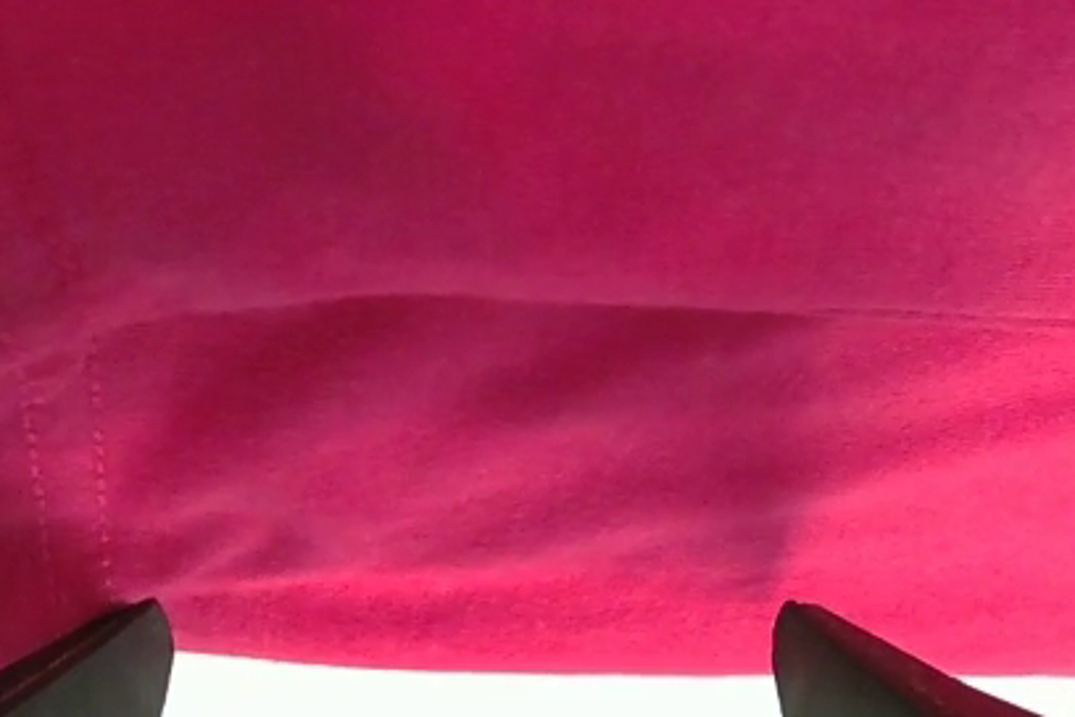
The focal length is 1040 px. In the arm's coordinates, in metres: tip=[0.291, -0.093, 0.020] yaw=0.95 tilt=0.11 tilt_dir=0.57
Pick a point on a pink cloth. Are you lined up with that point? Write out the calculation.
Pink cloth: pixel (375, 264)
Spot straight below the gripper: (464, 625)
Error right in the image ≈ -0.008 m
Error up in the image ≈ 0.071 m
Image right, in the arm's axes = (cos(yaw), sin(yaw)) = (cos(0.95), sin(0.95)) = (0.582, 0.813)
Image up, in the arm's axes = (-sin(yaw), cos(yaw)) = (-0.813, 0.582)
Move = error right × image right + error up × image up = -0.008 × (0.582, 0.813) + 0.071 × (-0.813, 0.582) = (-0.062, 0.035) m
New position = tip + move = (0.291, -0.093) + (-0.062, 0.035) = (0.229, -0.058) m
Distance to move = √((-0.062)² + 0.035²) = 0.071 m
Lined up (within 0.02 m)? 0.071 ≥ 0.02, so no
